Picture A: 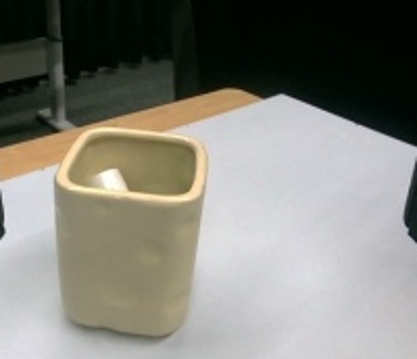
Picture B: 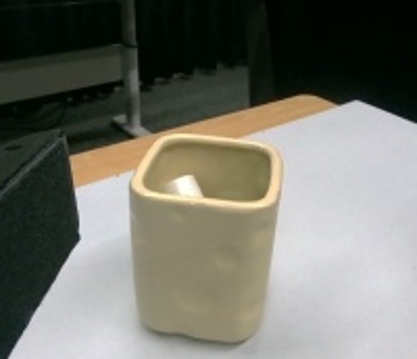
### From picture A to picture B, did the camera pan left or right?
Left

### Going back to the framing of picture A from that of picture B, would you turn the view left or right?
Right

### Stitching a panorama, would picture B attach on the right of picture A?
No

